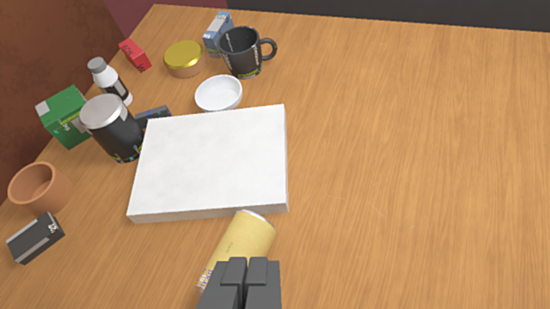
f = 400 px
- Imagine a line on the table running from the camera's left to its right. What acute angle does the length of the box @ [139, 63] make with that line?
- About 50 degrees
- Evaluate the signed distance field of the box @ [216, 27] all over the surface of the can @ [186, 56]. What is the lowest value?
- About 6 mm
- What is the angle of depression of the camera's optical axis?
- About 54 degrees
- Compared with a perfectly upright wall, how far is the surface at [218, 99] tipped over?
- About 90 degrees
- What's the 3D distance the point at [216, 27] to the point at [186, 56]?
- About 85 mm
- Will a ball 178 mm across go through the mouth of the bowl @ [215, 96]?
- Nope
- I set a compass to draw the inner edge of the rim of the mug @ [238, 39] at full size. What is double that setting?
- About 73 mm
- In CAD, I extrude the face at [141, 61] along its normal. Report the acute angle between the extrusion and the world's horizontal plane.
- About 0 degrees
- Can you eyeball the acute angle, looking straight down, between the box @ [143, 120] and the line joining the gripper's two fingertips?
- About 15 degrees
